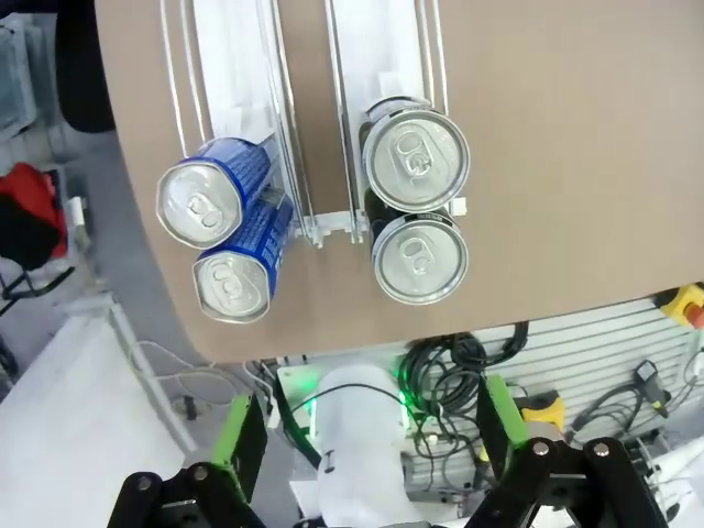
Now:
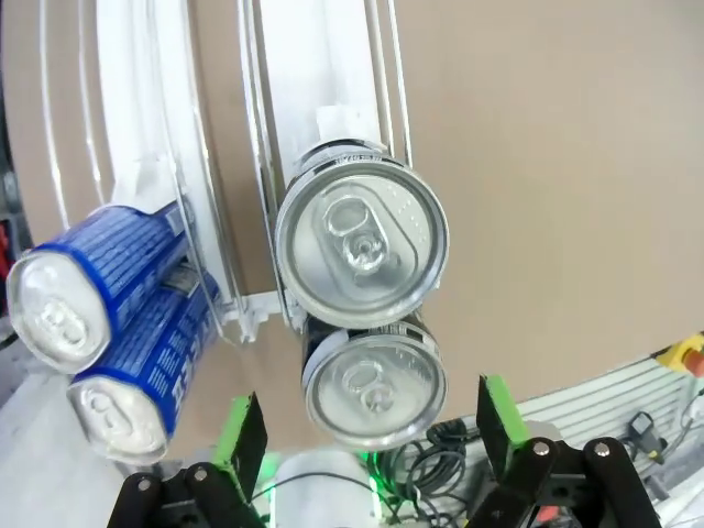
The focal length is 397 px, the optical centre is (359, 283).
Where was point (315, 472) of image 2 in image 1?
[352, 383]
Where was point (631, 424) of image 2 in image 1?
[637, 370]
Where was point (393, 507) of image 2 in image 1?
[418, 422]
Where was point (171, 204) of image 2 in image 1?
[267, 138]
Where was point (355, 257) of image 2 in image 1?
[412, 168]
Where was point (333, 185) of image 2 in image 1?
[400, 124]
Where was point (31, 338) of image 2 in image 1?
[168, 224]
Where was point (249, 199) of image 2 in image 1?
[321, 139]
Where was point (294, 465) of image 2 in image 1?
[334, 378]
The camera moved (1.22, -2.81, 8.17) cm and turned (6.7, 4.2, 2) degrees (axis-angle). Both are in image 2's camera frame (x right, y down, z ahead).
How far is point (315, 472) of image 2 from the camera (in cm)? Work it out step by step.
In image 1: (352, 383)
Lens distortion: too large to triangulate
Estimated depth ≈ 47.1 cm
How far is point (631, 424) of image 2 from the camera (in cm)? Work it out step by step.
In image 1: (637, 370)
Lens distortion: too large to triangulate
Estimated depth ≈ 59.9 cm
